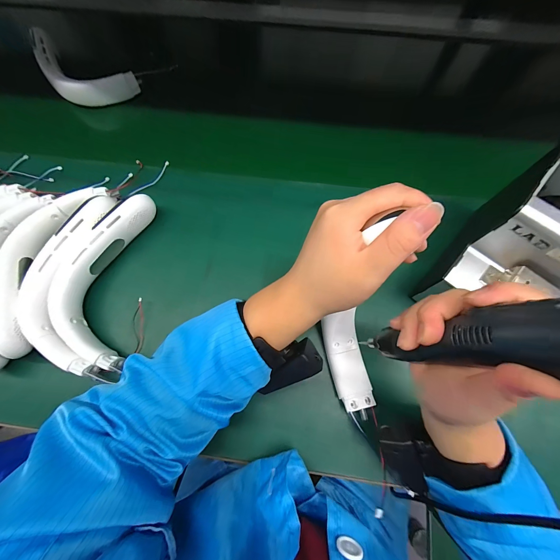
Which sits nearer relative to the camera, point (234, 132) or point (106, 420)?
point (106, 420)

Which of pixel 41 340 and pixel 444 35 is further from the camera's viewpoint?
pixel 444 35

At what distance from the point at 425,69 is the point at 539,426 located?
4.132 ft

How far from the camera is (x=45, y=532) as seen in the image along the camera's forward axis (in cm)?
15.8

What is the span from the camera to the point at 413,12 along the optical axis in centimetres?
97.9

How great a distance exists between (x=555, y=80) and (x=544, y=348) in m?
1.50

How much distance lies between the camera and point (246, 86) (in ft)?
5.43

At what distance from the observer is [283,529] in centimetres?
21.0

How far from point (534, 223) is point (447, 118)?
3.879 ft

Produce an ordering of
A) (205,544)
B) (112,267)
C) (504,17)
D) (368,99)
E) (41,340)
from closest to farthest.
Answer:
(205,544)
(41,340)
(112,267)
(504,17)
(368,99)

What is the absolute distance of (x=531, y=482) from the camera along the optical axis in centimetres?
20.4

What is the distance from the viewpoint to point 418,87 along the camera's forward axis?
3.511 ft

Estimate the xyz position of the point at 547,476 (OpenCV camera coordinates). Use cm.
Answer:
(30.3, 22.3, 29.8)

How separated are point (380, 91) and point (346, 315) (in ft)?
4.11

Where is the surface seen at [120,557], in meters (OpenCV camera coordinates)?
(-0.104, 0.181, 0.172)

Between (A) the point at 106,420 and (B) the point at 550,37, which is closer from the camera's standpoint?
(A) the point at 106,420

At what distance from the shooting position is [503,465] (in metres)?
0.21

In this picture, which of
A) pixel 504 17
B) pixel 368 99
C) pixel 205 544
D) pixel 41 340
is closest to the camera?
pixel 205 544

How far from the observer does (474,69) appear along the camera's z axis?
1006 mm

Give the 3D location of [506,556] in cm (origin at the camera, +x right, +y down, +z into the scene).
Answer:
(17.8, 21.7, 20.7)

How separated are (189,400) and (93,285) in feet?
0.84

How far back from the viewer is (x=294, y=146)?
120.5cm

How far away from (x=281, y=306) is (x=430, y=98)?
1.29m
